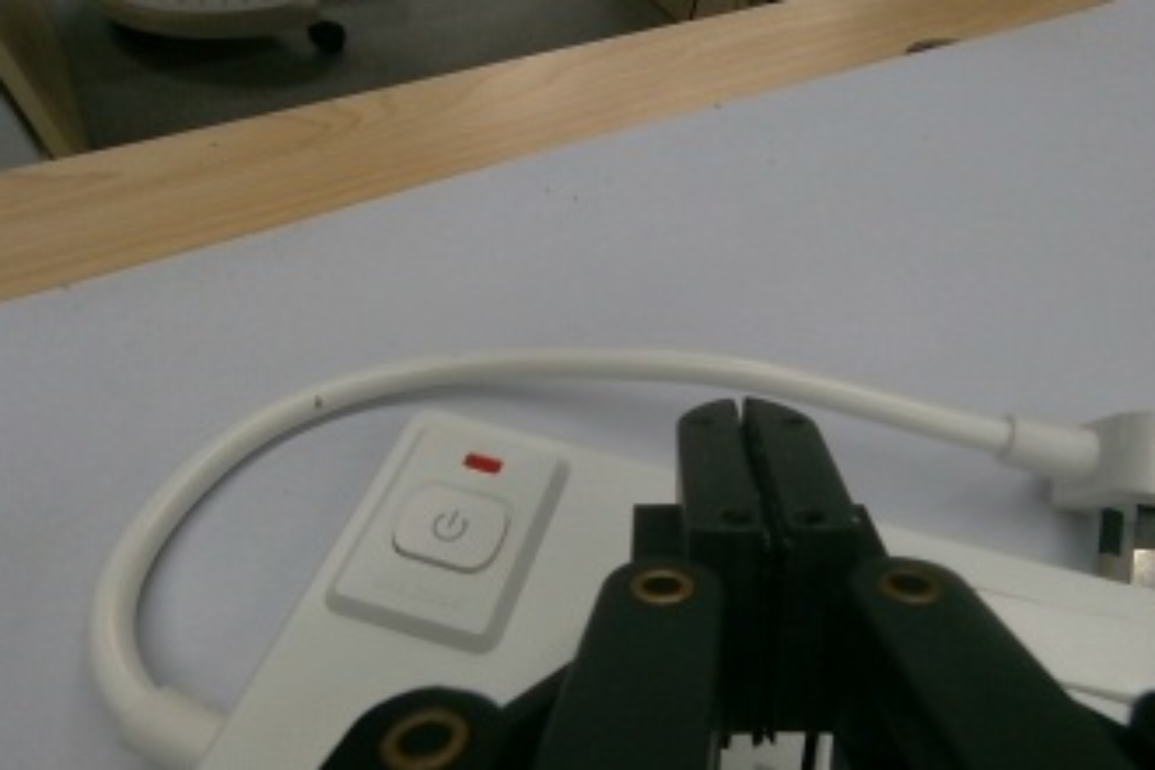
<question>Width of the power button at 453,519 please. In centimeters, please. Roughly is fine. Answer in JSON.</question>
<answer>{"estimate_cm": 2}</answer>
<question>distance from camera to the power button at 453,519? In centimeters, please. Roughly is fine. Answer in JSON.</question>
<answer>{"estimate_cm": 13}</answer>
